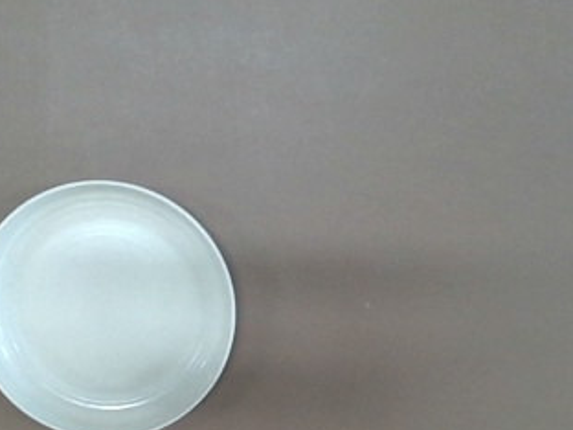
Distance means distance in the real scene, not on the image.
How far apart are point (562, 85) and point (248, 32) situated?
0.746ft

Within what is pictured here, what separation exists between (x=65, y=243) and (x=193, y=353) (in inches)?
5.08

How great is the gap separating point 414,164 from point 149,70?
204mm

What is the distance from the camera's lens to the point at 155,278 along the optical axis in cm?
53.2

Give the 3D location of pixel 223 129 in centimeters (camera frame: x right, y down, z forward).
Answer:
(-4.7, -6.2, 52.9)

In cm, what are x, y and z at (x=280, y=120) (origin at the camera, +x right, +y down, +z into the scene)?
(-0.6, -6.8, 53.2)

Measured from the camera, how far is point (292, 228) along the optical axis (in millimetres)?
540

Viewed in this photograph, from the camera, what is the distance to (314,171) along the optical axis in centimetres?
53.8

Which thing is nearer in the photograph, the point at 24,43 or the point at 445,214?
the point at 24,43

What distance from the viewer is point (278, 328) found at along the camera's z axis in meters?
0.547

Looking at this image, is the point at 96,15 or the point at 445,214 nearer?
the point at 96,15

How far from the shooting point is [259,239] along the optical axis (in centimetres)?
53.9

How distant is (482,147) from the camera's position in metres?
0.546

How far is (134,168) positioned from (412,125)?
204 mm

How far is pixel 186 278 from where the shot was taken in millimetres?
534

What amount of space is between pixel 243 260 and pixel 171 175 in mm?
83

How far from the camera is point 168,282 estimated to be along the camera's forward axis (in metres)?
0.534

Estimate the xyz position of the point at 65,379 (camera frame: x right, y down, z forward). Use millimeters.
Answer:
(-173, 128, 532)

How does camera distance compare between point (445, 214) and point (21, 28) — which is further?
point (445, 214)

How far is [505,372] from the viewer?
1.855 ft

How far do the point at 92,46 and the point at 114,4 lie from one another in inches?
1.30
